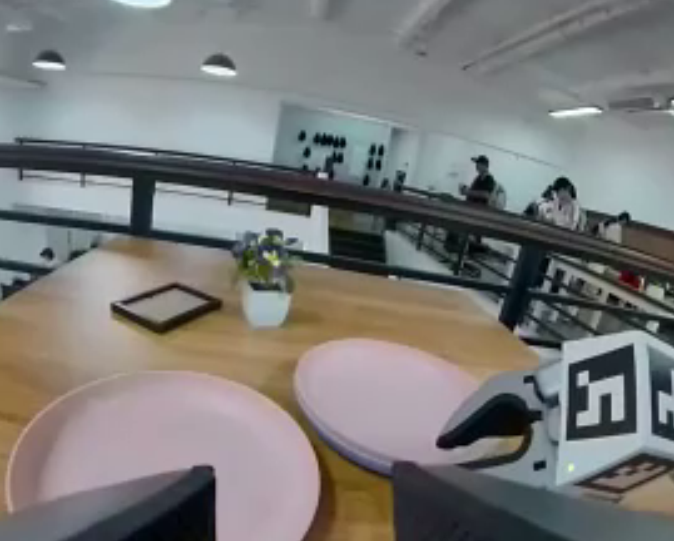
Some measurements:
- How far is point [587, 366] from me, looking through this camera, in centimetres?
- 21.0 centimetres
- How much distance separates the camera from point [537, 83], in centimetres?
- 550.5 centimetres
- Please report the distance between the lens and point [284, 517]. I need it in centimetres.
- 25.2 centimetres
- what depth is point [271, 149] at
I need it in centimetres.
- 583.2 centimetres
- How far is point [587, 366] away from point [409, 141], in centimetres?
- 639.0 centimetres
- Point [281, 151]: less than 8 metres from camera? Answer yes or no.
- yes
